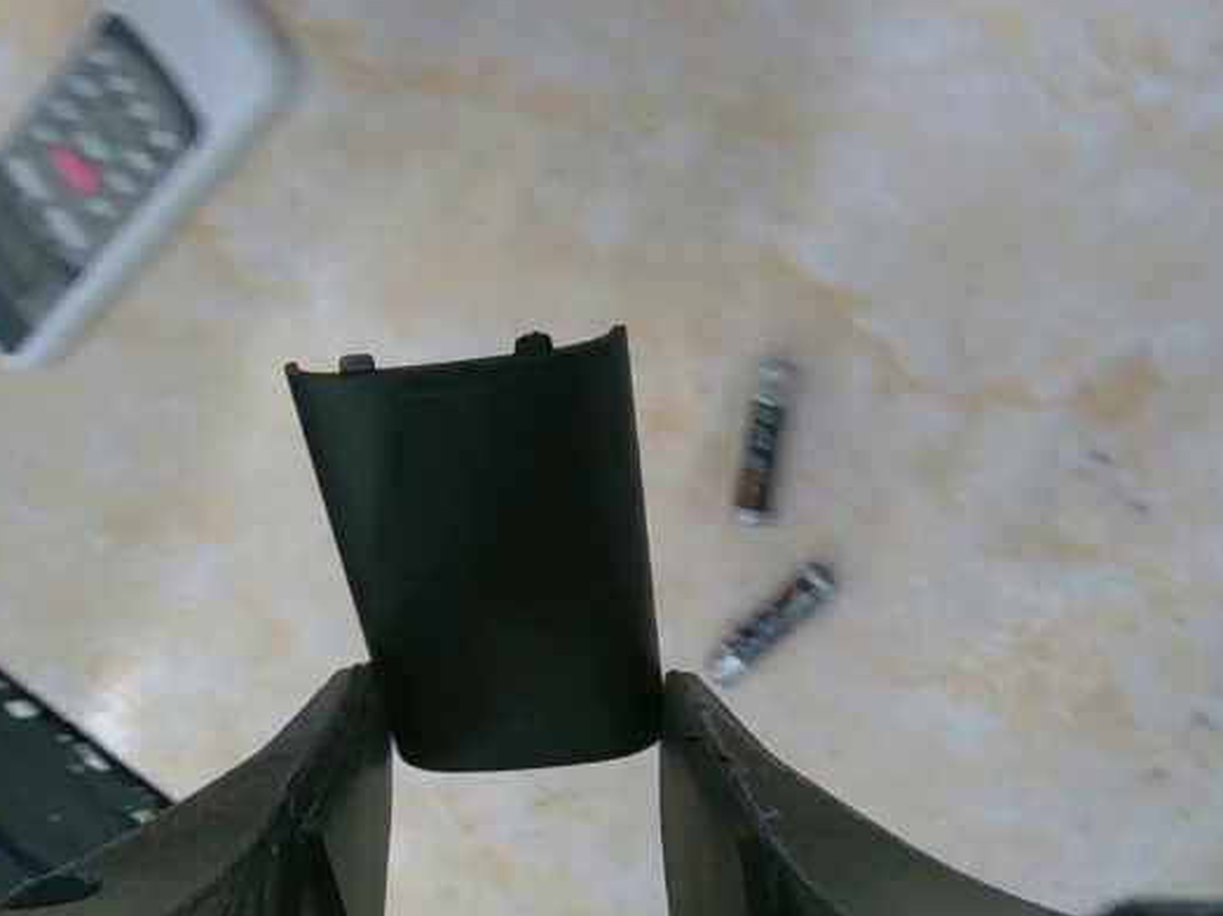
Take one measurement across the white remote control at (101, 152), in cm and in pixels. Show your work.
Actual size ≈ 5.2 cm
Endpoints: (37, 97), (181, 221)
Size in the image = √((181 − 37)² + (221 − 97)²) = 190 px
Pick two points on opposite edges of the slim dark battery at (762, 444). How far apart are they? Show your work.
Actual size ≈ 4.4 cm
Endpoints: (748, 524), (777, 360)
Size in the image = √((777 − 748)² + (524 − 360)²) = 167 px
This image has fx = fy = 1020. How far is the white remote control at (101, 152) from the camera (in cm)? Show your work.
Distance from the camera = focal length × actual size / size in the image = 1020 × 5.2 / 190 = 27.9 cm
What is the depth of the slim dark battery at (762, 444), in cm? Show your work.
Distance from the camera = focal length × actual size / size in the image = 1020 × 4.4 / 167 = 26.9 cm
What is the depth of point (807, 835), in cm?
8.6
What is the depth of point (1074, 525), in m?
0.256
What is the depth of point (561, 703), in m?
0.133
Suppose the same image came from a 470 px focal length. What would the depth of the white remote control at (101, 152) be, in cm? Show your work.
Distance from the camera = focal length × actual size / size in the image = 470 × 5.2 / 190 = 12.9 cm
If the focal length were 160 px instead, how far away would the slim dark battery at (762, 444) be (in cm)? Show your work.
Distance from the camera = focal length × actual size / size in the image = 160 × 4.4 / 167 = 4.2 cm
